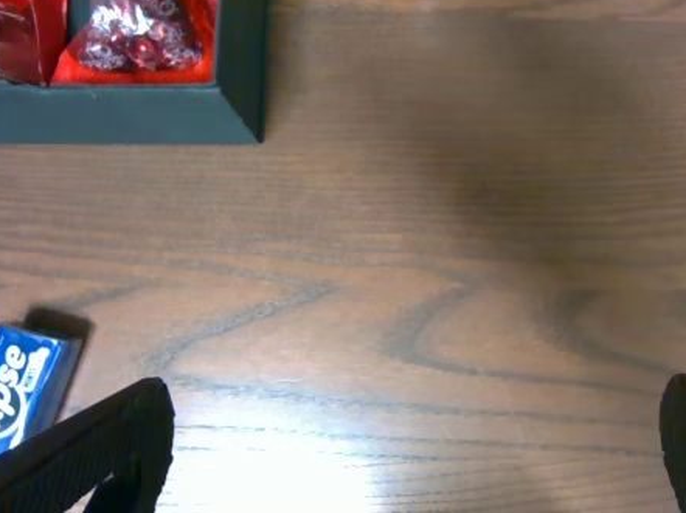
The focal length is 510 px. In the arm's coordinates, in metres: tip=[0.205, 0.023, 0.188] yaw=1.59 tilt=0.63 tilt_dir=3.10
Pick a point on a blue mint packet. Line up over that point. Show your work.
Blue mint packet: at (8, 411)
Where the gripper would land: (397, 362)
Offset right in the picture ≈ -0.201 m
Offset up in the picture ≈ -0.024 m
Picture right, in the arm's axes = (cos(yaw), sin(yaw)) = (cos(1.59), sin(1.59)) = (-0.019, 1.000)
Picture up, in the arm's axes = (-sin(yaw), cos(yaw)) = (-1.000, -0.019)
Move = offset right * picture right + offset up * picture up = -0.201 * (-0.019, 1.000) + (-0.024) * (-1.000, -0.019) = (0.028, -0.201) m
New position = tip + move = (0.205, 0.023) + (0.028, -0.201) = (0.233, -0.178) m
Length of the move = sqrt(0.028^2 + (-0.201)^2) = 0.203 m
Lined up before moving (within 0.02 m)? 0.203 >= 0.02, so no
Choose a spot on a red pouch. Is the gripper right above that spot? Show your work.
Red pouch: at (143, 42)
Where the gripper would land: (397, 362)
Offset right in the picture ≈ -0.142 m
Offset up in the picture ≈ 0.173 m
Picture right, in the arm's axes = (cos(yaw), sin(yaw)) = (cos(1.59), sin(1.59)) = (-0.019, 1.000)
Picture up, in the arm's axes = (-sin(yaw), cos(yaw)) = (-1.000, -0.019)
Move = offset right * picture right + offset up * picture up = -0.142 * (-0.019, 1.000) + 0.173 * (-1.000, -0.019) = (-0.170, -0.145) m
New position = tip + move = (0.205, 0.023) + (-0.170, -0.145) = (0.035, -0.122) m
Length of the move = sqrt((-0.170)^2 + (-0.145)^2) = 0.223 m
Lined up (within 0.02 m)? 0.223 >= 0.02, so no
